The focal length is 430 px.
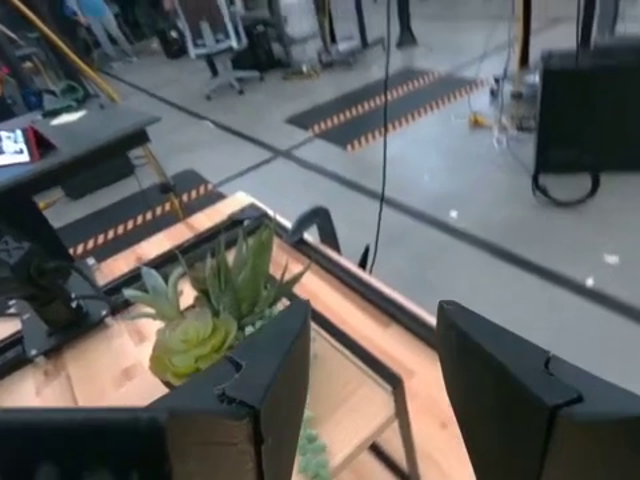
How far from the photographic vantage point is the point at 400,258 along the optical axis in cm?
208.3

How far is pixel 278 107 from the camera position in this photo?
4.296 meters

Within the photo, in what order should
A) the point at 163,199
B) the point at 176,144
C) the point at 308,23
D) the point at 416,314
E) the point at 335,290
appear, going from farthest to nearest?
the point at 308,23
the point at 176,144
the point at 163,199
the point at 335,290
the point at 416,314

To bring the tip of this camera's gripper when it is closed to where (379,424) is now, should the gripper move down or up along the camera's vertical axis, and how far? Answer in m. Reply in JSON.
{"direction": "down", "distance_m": 0.120}

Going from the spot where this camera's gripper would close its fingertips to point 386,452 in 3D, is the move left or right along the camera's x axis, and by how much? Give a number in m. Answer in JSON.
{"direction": "right", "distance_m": 0.055}

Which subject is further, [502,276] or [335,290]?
[502,276]

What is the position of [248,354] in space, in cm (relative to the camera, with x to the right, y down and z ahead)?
(-1.2, 2.0, 7.5)

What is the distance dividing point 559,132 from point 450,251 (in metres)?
0.879

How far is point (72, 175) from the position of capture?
105.9 cm

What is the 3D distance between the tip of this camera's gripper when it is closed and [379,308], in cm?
52.5

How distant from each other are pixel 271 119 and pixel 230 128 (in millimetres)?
401

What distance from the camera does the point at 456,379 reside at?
9.1 centimetres

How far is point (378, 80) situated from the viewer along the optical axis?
4335 millimetres

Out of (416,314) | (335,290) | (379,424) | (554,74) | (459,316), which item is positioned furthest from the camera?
(554,74)

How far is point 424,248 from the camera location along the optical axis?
2.102m

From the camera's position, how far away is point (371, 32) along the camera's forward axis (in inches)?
214.99

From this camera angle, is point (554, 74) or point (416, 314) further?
point (554, 74)

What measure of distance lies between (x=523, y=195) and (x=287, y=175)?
1.540 meters

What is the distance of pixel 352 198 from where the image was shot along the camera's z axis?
2614 mm

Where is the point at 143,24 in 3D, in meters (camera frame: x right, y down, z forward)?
(-2.316, -2.834, 5.762)

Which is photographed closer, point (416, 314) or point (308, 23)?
point (416, 314)

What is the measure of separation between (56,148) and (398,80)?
367.1 cm

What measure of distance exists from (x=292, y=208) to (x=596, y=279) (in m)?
1.652

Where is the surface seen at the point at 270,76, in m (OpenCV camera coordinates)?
(-0.601, -1.987, 5.292)

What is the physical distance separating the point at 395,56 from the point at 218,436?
5.342m

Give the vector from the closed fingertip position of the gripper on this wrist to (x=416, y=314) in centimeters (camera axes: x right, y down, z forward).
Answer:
(11.8, 8.2, 47.9)

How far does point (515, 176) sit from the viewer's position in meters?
2.452
